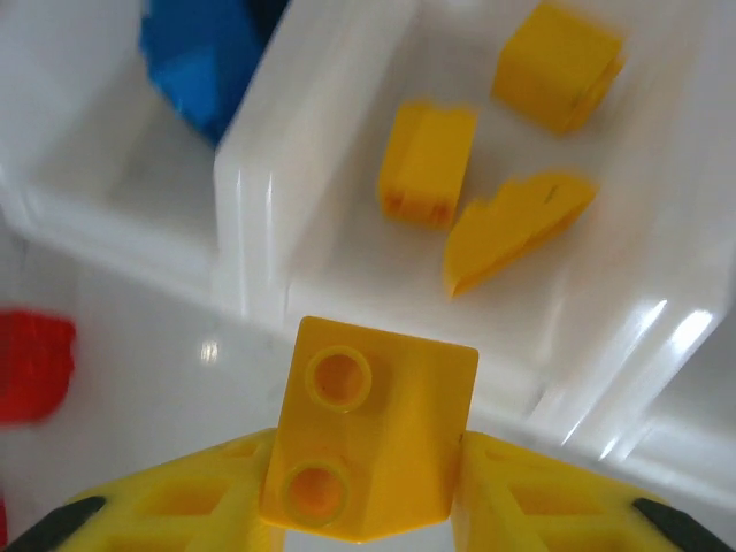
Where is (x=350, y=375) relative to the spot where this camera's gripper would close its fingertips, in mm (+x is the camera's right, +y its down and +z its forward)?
(-4, -20, -16)

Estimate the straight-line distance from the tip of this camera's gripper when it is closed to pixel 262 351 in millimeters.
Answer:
117

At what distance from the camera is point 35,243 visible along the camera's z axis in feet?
0.754

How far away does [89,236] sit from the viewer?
0.182m

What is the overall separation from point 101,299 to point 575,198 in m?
0.214

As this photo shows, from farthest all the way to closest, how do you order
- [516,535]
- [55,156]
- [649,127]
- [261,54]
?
[55,156], [261,54], [649,127], [516,535]

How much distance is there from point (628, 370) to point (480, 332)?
0.069 metres

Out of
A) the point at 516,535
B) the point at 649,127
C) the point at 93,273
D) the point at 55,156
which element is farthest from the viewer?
the point at 93,273

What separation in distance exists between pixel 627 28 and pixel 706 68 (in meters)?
0.071

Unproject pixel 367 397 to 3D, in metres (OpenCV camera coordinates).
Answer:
(0.000, 0.020, 0.075)

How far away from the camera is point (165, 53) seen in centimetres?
16.6

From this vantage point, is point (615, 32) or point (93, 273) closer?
point (615, 32)

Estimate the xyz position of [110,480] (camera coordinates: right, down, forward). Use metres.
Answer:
(-0.111, 0.087, 0.194)

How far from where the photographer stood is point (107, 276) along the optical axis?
0.220m

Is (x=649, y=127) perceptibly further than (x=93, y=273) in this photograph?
No

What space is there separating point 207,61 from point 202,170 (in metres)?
0.068

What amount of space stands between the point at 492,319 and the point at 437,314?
0.075 feet

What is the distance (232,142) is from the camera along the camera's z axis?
5.36 inches

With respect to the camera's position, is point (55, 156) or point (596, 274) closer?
point (596, 274)

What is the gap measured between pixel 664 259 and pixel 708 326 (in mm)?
19

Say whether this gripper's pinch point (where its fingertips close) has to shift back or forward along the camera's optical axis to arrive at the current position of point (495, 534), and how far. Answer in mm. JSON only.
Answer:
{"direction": "back", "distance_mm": 31}

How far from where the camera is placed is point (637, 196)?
0.132 m

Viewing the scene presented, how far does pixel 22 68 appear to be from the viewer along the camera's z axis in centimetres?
17.2

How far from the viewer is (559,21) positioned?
181 mm

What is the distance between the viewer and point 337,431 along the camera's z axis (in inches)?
2.89

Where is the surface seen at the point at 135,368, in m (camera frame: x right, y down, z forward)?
(-0.107, 0.041, 0.206)

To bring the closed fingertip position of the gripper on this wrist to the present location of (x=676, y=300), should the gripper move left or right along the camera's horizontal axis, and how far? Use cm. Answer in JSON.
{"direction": "right", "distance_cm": 7.4}
